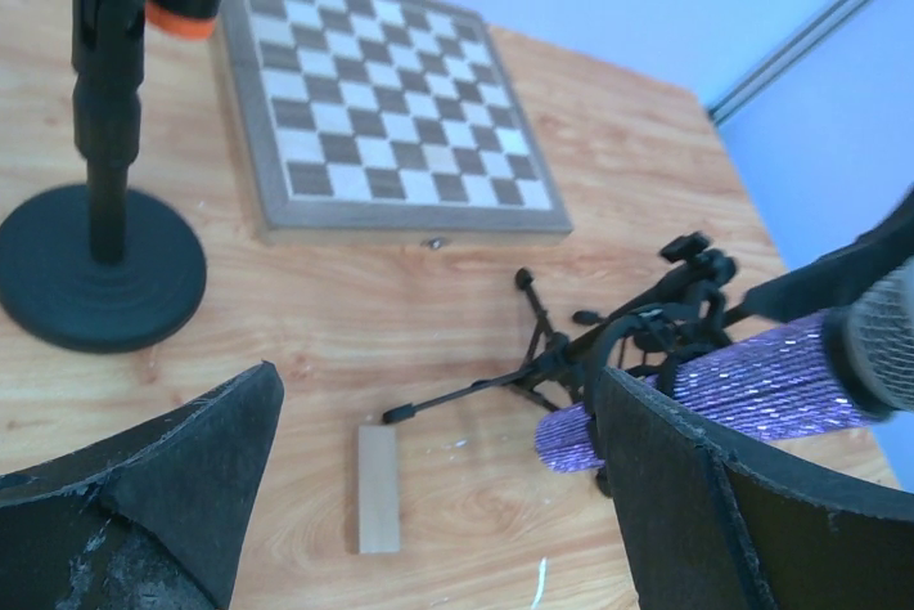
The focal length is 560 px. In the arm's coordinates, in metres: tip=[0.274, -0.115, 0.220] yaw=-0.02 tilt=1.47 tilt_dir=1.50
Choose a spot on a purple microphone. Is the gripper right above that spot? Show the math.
Purple microphone: at (872, 359)
Spot straight below the gripper: (267, 527)
Gap right in the picture: about 0.120 m
Gap up in the picture: about 0.011 m
Picture right, in the arm's axes = (cos(yaw), sin(yaw)) = (cos(-0.02), sin(-0.02)) = (1.000, -0.020)
Picture up, in the arm's axes = (-sin(yaw), cos(yaw)) = (0.020, 1.000)
Move = gap right * picture right + gap up * picture up = 0.120 * (1.000, -0.020) + 0.011 * (0.020, 1.000) = (0.120, 0.009) m
Target = tip + move = (0.274, -0.115) + (0.120, 0.009) = (0.394, -0.106) m
Distance to move = sqrt(0.120^2 + 0.009^2) = 0.120 m
Lined up (within 0.02 m)? 0.120 >= 0.02, so no
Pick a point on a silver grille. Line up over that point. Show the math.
Silver grille: at (913, 315)
Spot straight below the gripper: (267, 527)
Gap right in the picture: about 0.116 m
Gap up in the picture: about 0.017 m
Picture right, in the arm's axes = (cos(yaw), sin(yaw)) = (cos(-0.02), sin(-0.02)) = (1.000, -0.020)
Picture up, in the arm's axes = (-sin(yaw), cos(yaw)) = (0.020, 1.000)
Move = gap right * picture right + gap up * picture up = 0.116 * (1.000, -0.020) + 0.017 * (0.020, 1.000) = (0.116, 0.015) m
Target = tip + move = (0.274, -0.115) + (0.116, 0.015) = (0.390, -0.100) m
Distance to move = sqrt(0.116^2 + 0.015^2) = 0.117 m
Lined up to begin with (within 0.02 m)? 0.117 >= 0.02, so no
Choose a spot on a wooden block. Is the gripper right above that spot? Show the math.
Wooden block: at (379, 483)
Spot straight below the gripper: (267, 527)
Gap right in the picture: about 0.060 m
Gap up in the picture: about 0.029 m
Picture right, in the arm's axes = (cos(yaw), sin(yaw)) = (cos(-0.02), sin(-0.02)) = (1.000, -0.020)
Picture up, in the arm's axes = (-sin(yaw), cos(yaw)) = (0.020, 1.000)
Move = gap right * picture right + gap up * picture up = 0.060 * (1.000, -0.020) + 0.029 * (0.020, 1.000) = (0.061, 0.028) m
Target = tip + move = (0.274, -0.115) + (0.061, 0.028) = (0.335, -0.087) m
Distance to move = sqrt(0.061^2 + 0.028^2) = 0.067 m
Lined up (within 0.02 m)? 0.067 >= 0.02, so no
